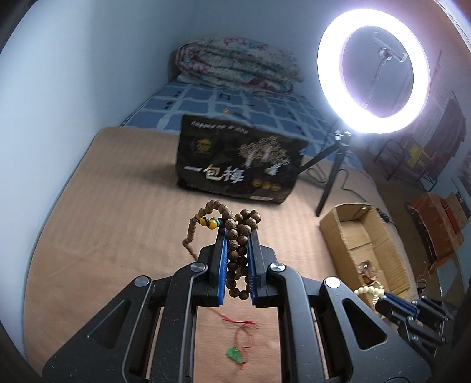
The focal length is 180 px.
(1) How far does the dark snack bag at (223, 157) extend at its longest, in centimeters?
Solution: 23.3 cm, roughly.
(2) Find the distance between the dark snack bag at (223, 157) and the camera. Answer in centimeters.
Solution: It's roughly 33.1 cm from the lens.
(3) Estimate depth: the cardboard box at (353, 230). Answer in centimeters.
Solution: Looks like 37.9 cm.
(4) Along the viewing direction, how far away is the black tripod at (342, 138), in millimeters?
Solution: About 330 mm.
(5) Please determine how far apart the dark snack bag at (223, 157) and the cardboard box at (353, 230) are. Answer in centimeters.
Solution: Roughly 36.5 cm.
